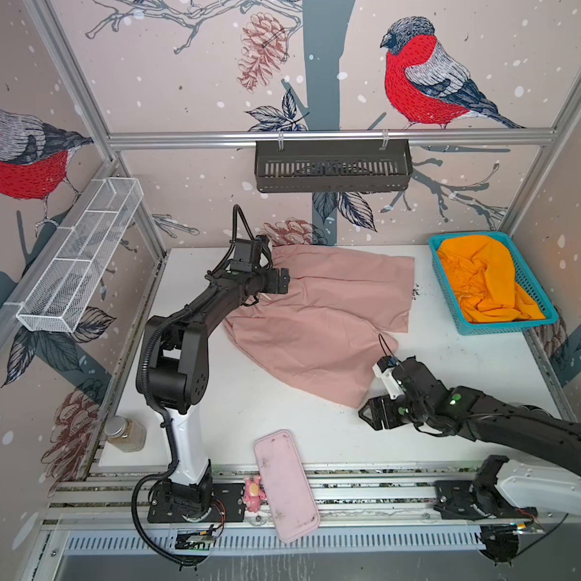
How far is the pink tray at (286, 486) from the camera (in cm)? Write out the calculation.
Opposite edges: (264, 492), (308, 479)
True size ≈ 9.6 cm
Size in pixels = √((308 − 264)² + (492 − 479)²) = 46 px
Focal length ≈ 350 px
Depth = focal length × true size / size in pixels = 350 × 9.6 / 46 = 73.0 cm
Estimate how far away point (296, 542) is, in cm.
70.4
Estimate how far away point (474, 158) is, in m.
1.02
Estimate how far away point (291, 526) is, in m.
0.70
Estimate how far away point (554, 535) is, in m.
0.70
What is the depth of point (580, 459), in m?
0.45
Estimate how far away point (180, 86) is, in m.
0.87
